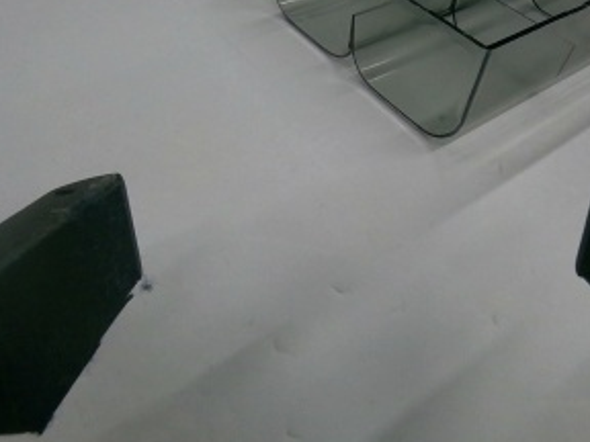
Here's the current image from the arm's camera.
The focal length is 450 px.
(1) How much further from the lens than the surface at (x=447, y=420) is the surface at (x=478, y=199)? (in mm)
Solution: 41
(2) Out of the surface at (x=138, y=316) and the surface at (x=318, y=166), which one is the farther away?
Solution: surface at (x=318, y=166)
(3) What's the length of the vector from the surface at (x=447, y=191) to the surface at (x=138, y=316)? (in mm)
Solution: 107
